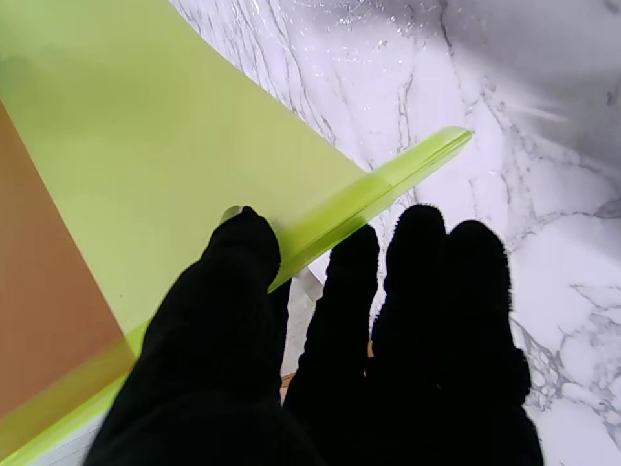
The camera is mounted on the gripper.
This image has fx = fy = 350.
**Question:** what is the distance from camera to the point at 552,413 minus the distance to the point at 594,320
1) 2 inches
2) 1 inch
**Answer:** 1

**Question:** How far is the point at 576,249 to the point at 590,133 (inches)?
**Answer:** 2 inches.

**Question:** I want to know how far the point at 602,174 is from the camera.
1) 9 inches
2) 2 inches
3) 5 inches
4) 3 inches
**Answer:** 3

**Question:** What distance is the point at 495,138 from the camera at?
1) 20 inches
2) 4 inches
3) 12 inches
4) 7 inches
**Answer:** 4

